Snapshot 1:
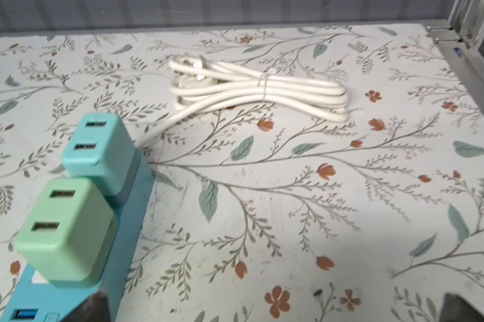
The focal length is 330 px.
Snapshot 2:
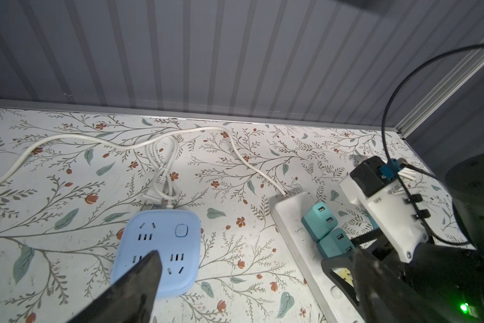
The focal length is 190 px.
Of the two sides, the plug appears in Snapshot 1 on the left.
